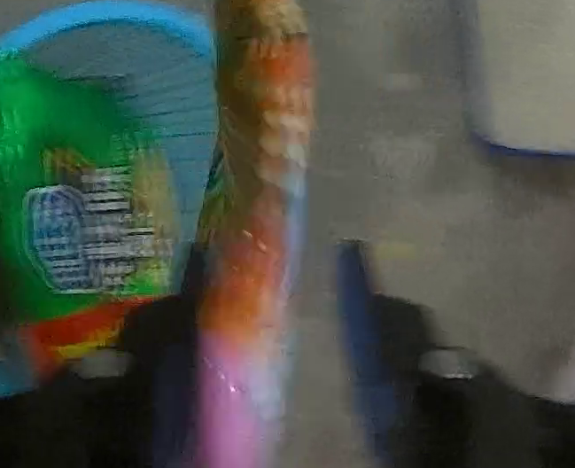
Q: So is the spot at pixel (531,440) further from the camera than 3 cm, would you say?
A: Yes
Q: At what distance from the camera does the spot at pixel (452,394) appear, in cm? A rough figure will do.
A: About 9 cm
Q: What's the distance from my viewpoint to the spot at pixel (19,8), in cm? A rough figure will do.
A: About 42 cm
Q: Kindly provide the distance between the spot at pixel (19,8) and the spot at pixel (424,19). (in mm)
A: About 683 mm
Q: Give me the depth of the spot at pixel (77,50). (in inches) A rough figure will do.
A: About 11 in
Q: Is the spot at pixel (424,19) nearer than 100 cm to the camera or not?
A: Yes
